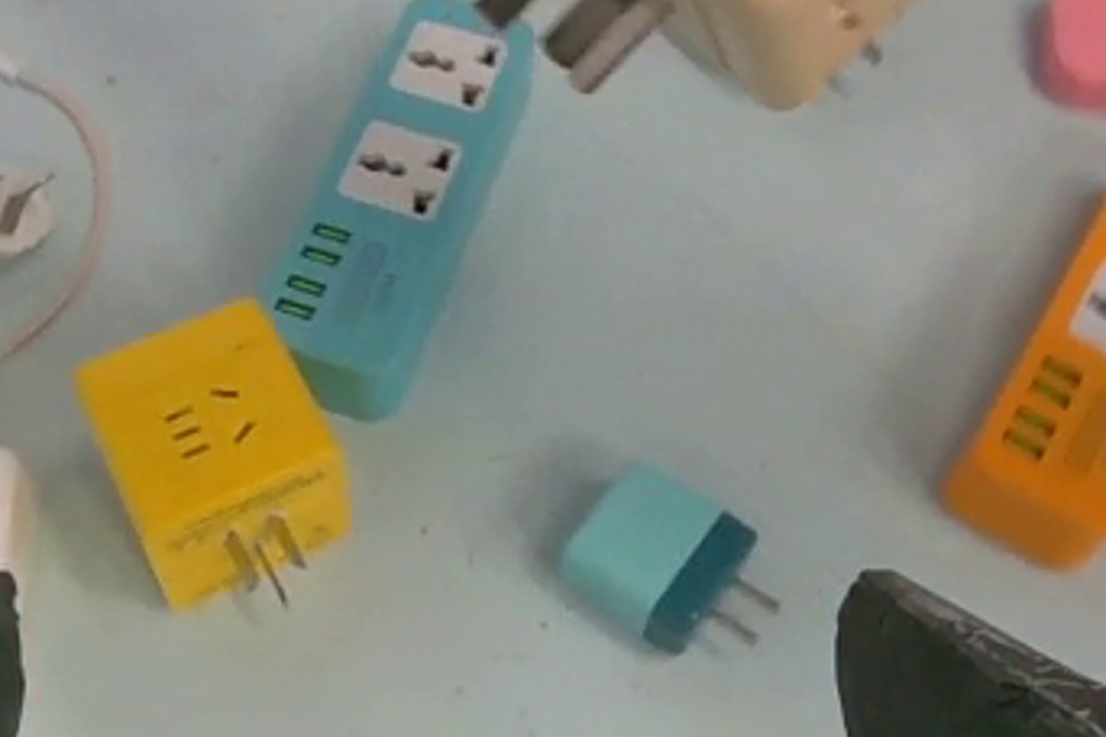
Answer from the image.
Looking at this image, is the yellow cube plug at 215,437 narrow enough for a gripper whose fingers open to 31 millimeters? Reply YES or NO. NO
Right or left: which way would the yellow cube plug at 215,437 need to move to be horizontally centred in the frame? right
